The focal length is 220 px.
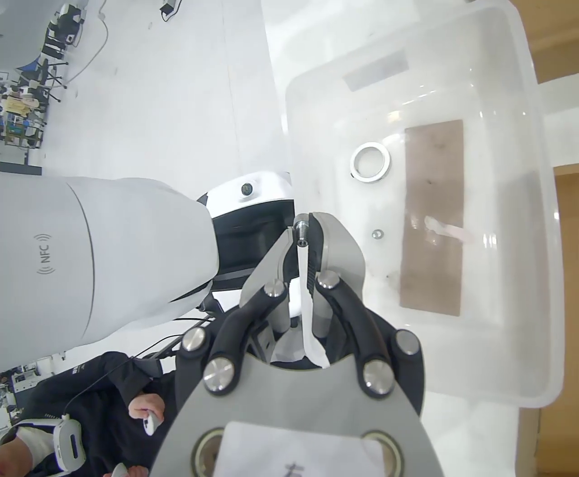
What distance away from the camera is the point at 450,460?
9.34 inches

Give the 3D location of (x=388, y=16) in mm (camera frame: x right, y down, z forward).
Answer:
(115, -272, 262)

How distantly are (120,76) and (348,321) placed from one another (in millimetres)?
2931

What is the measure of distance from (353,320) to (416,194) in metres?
0.23

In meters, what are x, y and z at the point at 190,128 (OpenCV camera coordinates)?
(-0.750, -0.711, 1.482)

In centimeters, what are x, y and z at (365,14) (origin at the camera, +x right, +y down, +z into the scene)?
(8.9, -28.8, 27.5)

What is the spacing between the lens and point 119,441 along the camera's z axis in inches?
25.21

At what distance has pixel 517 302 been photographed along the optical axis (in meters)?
0.20

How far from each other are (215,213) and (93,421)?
2.731 feet

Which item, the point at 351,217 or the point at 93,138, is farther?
the point at 93,138

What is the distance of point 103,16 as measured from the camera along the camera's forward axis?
212.7 cm

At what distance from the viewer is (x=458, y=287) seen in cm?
23.5

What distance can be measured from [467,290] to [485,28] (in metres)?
0.24

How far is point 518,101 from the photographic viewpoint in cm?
15.4

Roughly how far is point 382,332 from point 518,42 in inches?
8.83

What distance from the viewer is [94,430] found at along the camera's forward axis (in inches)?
23.69

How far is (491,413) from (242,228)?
0.79 meters

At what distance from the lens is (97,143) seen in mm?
2063

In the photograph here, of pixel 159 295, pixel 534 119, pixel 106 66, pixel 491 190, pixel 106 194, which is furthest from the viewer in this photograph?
pixel 106 66

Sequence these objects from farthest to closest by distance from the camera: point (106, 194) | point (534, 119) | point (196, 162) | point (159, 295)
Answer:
point (196, 162) > point (159, 295) > point (106, 194) > point (534, 119)

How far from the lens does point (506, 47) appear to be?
153 millimetres

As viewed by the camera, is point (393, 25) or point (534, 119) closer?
point (534, 119)

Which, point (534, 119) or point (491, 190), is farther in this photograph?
point (491, 190)
